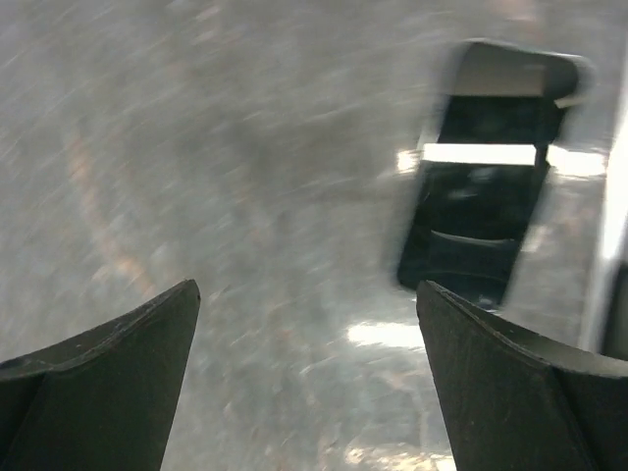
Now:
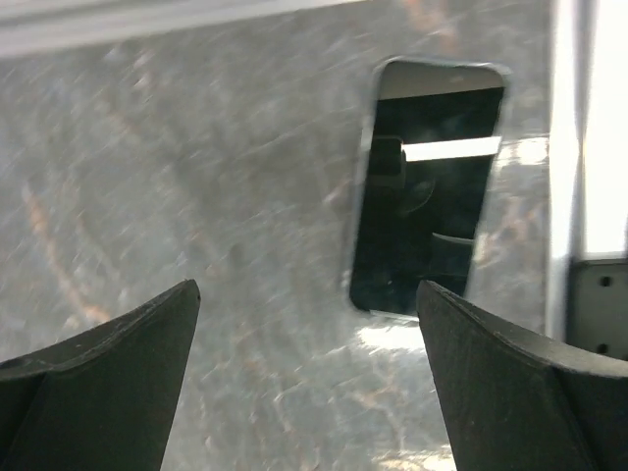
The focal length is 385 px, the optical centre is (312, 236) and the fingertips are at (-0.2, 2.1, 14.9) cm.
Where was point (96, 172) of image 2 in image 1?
[148, 122]
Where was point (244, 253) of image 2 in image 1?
[291, 222]
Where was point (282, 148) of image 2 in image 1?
[344, 119]
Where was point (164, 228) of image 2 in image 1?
[210, 188]
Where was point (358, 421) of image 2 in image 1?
[383, 401]
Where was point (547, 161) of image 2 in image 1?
[607, 159]
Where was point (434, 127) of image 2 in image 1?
[503, 115]
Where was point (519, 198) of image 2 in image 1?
[576, 195]
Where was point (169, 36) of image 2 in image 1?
out of view
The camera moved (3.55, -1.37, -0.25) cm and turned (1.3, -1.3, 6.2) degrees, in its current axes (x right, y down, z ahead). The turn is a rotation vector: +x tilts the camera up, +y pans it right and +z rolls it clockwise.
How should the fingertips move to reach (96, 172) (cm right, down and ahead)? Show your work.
In image 1: (148, 122)
Lens distortion: small
Without the rotation = (148, 122) rotated by (-1.3, 1.3, -6.2) degrees = (148, 150)
Shift in x = 148 - 96 = 52 px
Pixels from centre = 148 - 312 = -164 px
Depth = (focal length * move right - pixels from centre * move ahead) / shift = (385 * 3.55 - (-164) * (-0.25)) / 52 = (1366.75 - 41) / 52 = 1325.75 / 52 = 25.5 cm
Right of the camera = (x - centre x) * depth / focal length = (96 - 312) * 25.5 / 385 = -14.3 cm
Down from the camera = (y - centre y) * depth / focal length = (172 - 236) * 25.5 / 385 = -4.2 cm
From the fingertips = (right, down, depth) - fingertips = (-14.3, -4.2, 25.5) - (-0.2, 2.1, 14.9) = (-14.1, -6.3, 10.6) cm
If I closed now, would that point be between the fingertips? no
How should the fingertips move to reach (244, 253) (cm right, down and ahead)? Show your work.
In image 1: (291, 222)
Lens distortion: small
Without the rotation = (291, 222) rotated by (-1.3, 1.3, -6.2) degrees = (299, 233)
Shift in x = 299 - 244 = 55 px
Pixels from centre = 299 - 312 = -13 px
Depth = (focal length * move right - pixels from centre * move ahead) / shift = (385 * 3.55 - (-13) * (-0.25)) / 55 = (1366.75 - 3.25) / 55 = 1363.5 / 55 = 24.8 cm
Right of the camera = (x - centre x) * depth / focal length = (244 - 312) * 24.8 / 385 = -4.4 cm
Down from the camera = (y - centre y) * depth / focal length = (253 - 236) * 24.8 / 385 = 1.1 cm
From the fingertips = (right, down, depth) - fingertips = (-4.4, 1.1, 24.8) - (-0.2, 2.1, 14.9) = (-4.2, -1.0, 9.9) cm
If I closed now, would that point be between the fingertips? no
